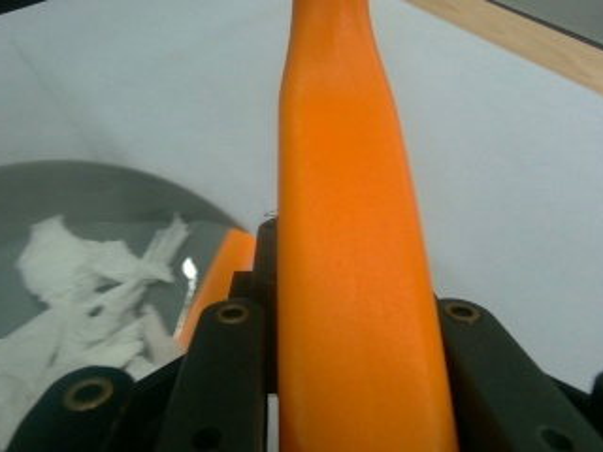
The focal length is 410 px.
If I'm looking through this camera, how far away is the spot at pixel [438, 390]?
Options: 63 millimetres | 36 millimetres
63 millimetres
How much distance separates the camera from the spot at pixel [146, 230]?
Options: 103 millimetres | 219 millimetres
219 millimetres
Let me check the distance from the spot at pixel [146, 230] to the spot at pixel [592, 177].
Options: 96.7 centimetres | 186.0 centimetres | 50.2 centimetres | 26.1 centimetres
26.1 centimetres
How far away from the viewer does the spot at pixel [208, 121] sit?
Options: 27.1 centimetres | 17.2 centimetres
27.1 centimetres
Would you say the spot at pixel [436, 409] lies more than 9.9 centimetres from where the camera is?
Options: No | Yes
No
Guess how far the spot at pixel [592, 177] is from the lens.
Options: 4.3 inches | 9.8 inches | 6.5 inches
9.8 inches
